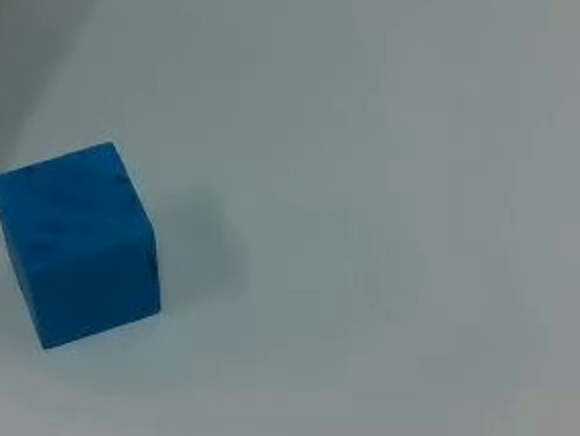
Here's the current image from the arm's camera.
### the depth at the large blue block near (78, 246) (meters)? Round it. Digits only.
0.44

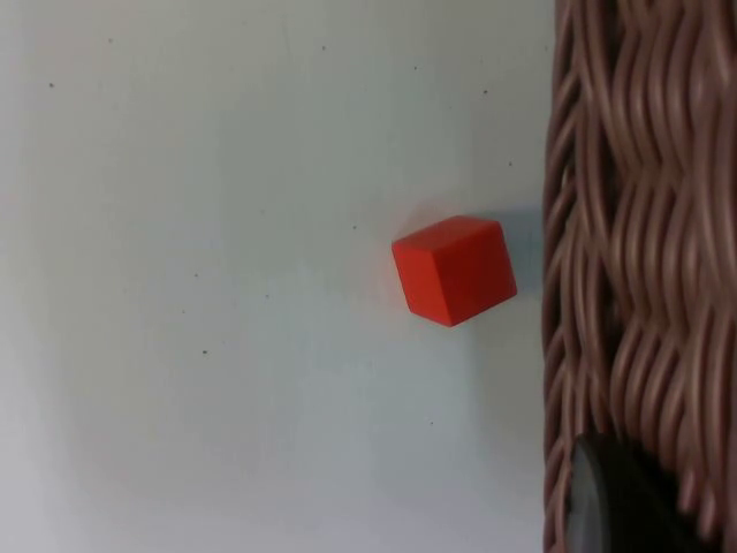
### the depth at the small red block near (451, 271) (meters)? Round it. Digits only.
0.24

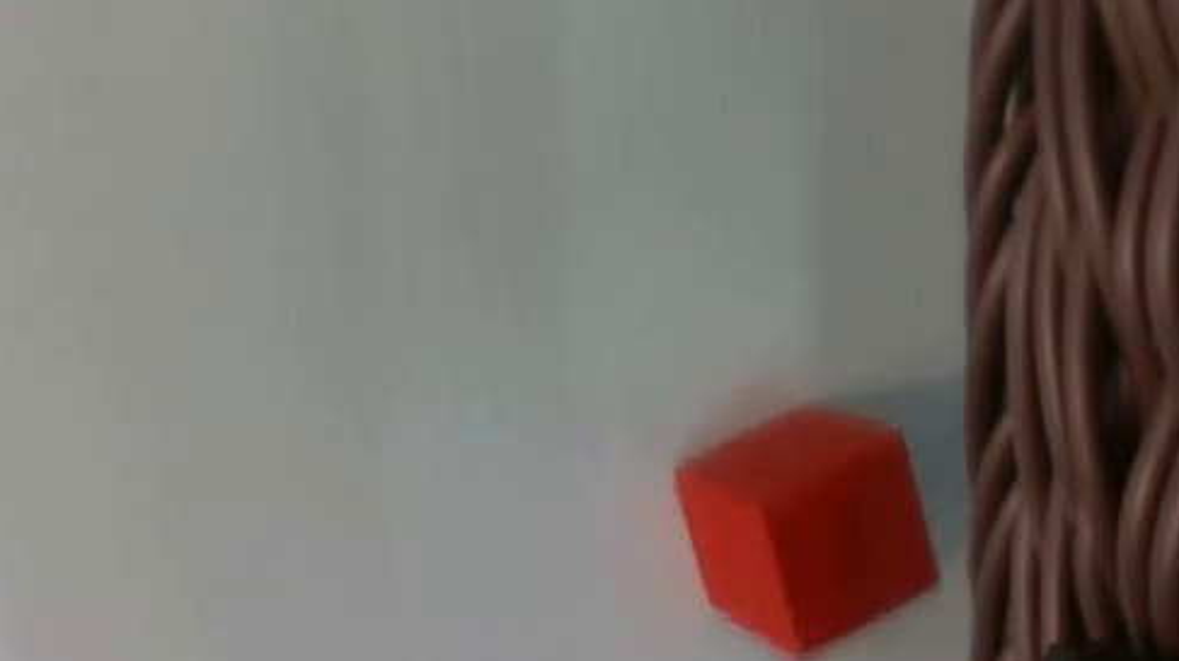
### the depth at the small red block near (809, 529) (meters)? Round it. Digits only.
0.24

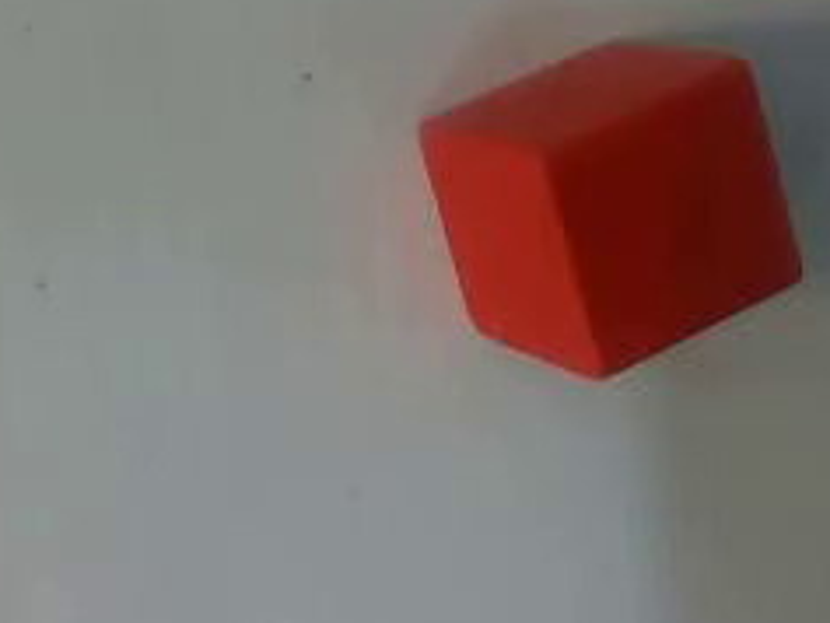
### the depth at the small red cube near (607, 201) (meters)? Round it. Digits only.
0.24

